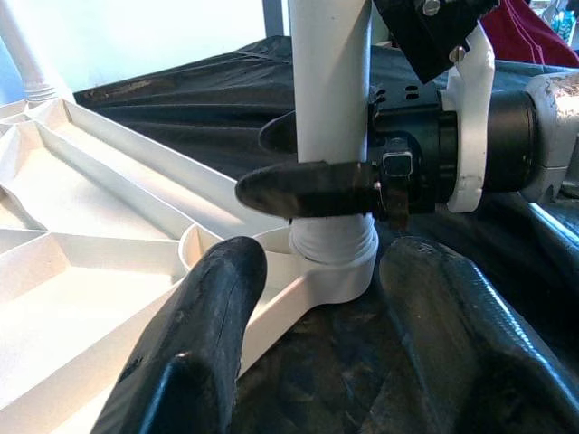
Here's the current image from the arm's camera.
Input: How far into the scene is the leg located at <330, 80>, counting from the camera, in centimetres? Roughly is fine. Reply in plain English.
Output: 15 centimeters from the camera.
Input: what is distance between pixel <395, 383> and pixel <200, 113>
In centimetres, please. Roughly is fine. Reply in plain English.
Output: Close to 37 centimeters.
Input: Which is further into the scene, pixel <136, 92> or pixel <428, 117>? Reply in plain English.
Output: Pixel <136, 92>, it's more distant.
Input: Relative to the camera, is pixel <417, 26> farther off than pixel <33, 226>? True or false?
Output: false
Input: is pixel <395, 383> further away than 20 centimeters from cam
True or false?
Output: false
Input: How much distance separates the camera from pixel <115, 294>, in centimetres? Roughly is fine. Reply in plain English.
Output: 22 centimeters from the camera.
Input: How far is the leg located at <330, 80> to pixel <428, 117>, in centimetres? Roughly is fine. Reply in plain English.
Output: The distance is about 4 centimeters.
